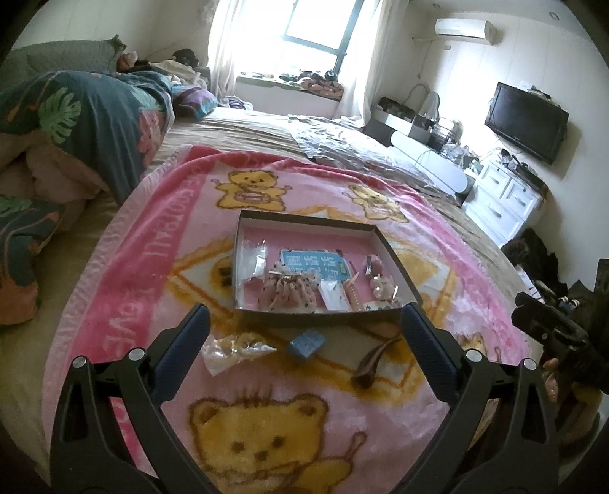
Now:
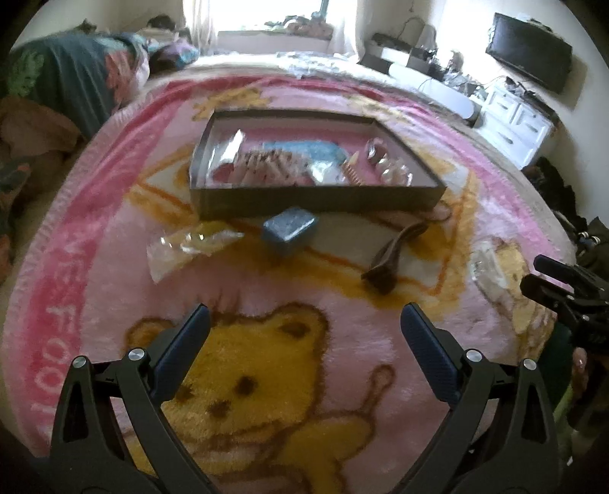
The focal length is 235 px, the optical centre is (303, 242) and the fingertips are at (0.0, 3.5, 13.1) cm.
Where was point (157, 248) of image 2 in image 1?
[210, 349]
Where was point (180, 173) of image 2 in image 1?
[214, 273]
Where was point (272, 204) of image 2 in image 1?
[293, 322]
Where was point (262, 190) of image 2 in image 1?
[288, 315]
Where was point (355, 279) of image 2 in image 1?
[346, 379]
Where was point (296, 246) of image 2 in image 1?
[310, 358]
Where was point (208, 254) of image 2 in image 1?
[251, 359]
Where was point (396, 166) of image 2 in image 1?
[386, 284]
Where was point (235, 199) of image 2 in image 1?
[268, 318]
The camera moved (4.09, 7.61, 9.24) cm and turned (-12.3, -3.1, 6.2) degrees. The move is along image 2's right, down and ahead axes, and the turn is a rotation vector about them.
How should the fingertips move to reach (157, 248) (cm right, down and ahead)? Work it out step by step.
Same point in image 1: (210, 349)
Lens distortion: too large to triangulate
Estimated depth: about 17.5 cm
Right of the camera: about -12.7 cm
Down from the camera: about 0.6 cm
From the fingertips = (right, down, depth) - fingertips = (-12.7, 0.6, 17.5) - (0.0, 3.5, 13.1) = (-12.7, -2.9, 4.4) cm
If I closed now, would that point be between the fingertips? no
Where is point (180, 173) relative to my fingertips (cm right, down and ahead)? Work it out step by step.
Same point in image 1: (214, 273)
Lens distortion: too large to triangulate
Estimated depth: about 26.7 cm
Right of the camera: about -16.0 cm
Down from the camera: about -9.0 cm
From the fingertips = (right, down, depth) - fingertips = (-16.0, -9.0, 26.7) - (0.0, 3.5, 13.1) = (-16.0, -12.5, 13.6) cm
If I closed now, would that point be between the fingertips? no
